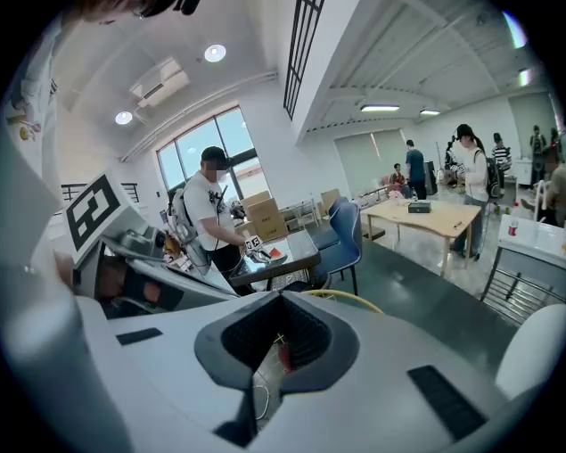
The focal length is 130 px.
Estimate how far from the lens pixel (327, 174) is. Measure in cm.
373.6 cm

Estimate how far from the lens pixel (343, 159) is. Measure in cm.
365.4 cm

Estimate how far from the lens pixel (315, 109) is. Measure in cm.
204.5 cm

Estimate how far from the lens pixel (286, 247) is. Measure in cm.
110.2 cm

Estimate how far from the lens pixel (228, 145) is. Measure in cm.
336.4 cm

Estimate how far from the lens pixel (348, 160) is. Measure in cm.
366.5 cm

